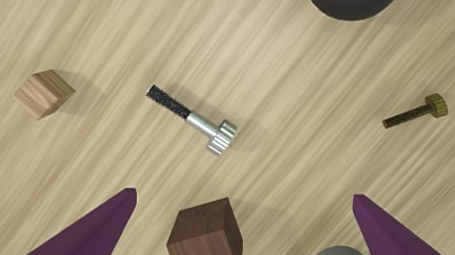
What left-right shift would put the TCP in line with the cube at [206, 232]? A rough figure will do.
left: 3 centimeters
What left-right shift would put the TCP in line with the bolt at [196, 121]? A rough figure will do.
left: 4 centimeters
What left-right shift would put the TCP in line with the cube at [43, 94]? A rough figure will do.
left: 15 centimeters
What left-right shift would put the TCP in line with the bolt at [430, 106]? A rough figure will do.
right: 15 centimeters
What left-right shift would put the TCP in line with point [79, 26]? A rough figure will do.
left: 13 centimeters
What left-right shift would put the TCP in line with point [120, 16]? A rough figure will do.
left: 10 centimeters
